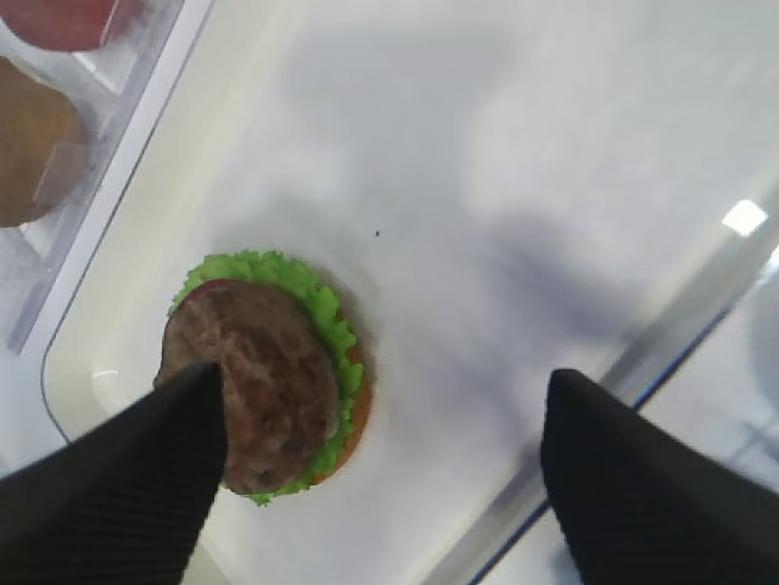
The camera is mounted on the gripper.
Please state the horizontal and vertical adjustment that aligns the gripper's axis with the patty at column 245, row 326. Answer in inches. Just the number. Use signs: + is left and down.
+2.4, +1.7

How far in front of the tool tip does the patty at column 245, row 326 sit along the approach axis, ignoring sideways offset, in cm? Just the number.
11.9

